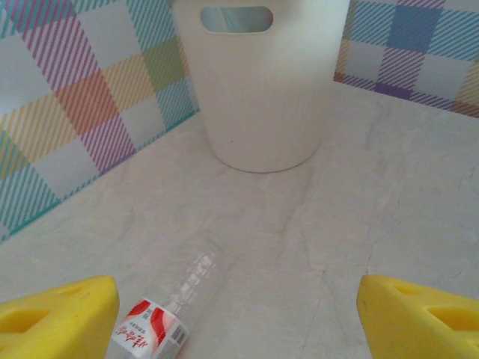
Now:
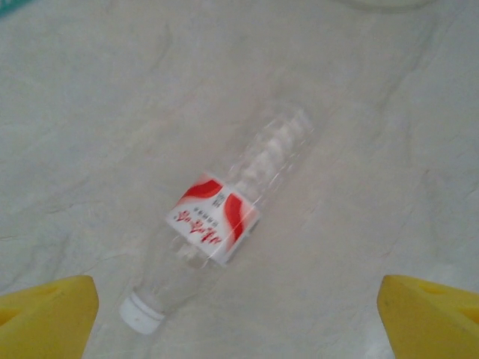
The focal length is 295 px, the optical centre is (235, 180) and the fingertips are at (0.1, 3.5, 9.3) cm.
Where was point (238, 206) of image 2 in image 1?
[161, 316]
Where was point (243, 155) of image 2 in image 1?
[174, 283]
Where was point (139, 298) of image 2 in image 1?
out of view
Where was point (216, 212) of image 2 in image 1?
[145, 322]
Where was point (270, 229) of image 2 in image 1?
[204, 341]
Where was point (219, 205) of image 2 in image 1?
[147, 317]
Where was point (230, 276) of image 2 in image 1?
out of view
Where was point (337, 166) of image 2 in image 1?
[254, 281]
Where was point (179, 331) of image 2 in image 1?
out of view
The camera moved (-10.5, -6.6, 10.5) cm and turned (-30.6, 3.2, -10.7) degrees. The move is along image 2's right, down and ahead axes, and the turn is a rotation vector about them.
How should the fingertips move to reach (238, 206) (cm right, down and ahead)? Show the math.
Match in image 1: (161, 316)
Lens distortion: small
Corrected for the turn = (161, 316) rotated by (30.6, -3.2, 10.7) degrees = (141, 135)
Shift in x = 141 − 238 = -97 px
Pixels from centre = 141 − 235 = -94 px
Depth = (focal length × move right − pixels from centre × move ahead) / shift = (295 × (-10.5) − (-94) × 10.5) / (-97) = (-3097.5 − (-987)) / (-97) = -2110.5 / (-97) = 21.8 cm
Right of the camera = (x − centre x) × depth / focal length = (238 − 235) × 21.8 / 295 = 0.2 cm
Down from the camera = (y − centre y) × depth / focal length = (206 − 180) × 21.8 / 295 = 1.9 cm
From the fingertips = (right, down, depth) − fingertips = (0.2, 1.9, 21.8) − (0.1, 3.5, 9.3) = (0.1, -1.6, 12.5) cm
Would closing now pinch that exact spot? no
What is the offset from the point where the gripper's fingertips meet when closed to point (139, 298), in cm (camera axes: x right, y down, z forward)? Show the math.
Match in image 1: out of view, so can't triangulate
Depth ≈ 21.0 cm
Right of the camera = (x − centre x) × depth / focal length = (139 − 235) × 21.0 / 295 = -6.8 cm
Down from the camera = (y − centre y) × depth / focal length = (298 − 180) × 21.0 / 295 = 8.4 cm
From the fingertips = (right, down, depth) − fingertips = (-6.8, 8.4, 21.0) − (0.1, 3.5, 9.3) = (-6.9, 4.9, 11.7) cm
Would closing now pinch that exact spot? no
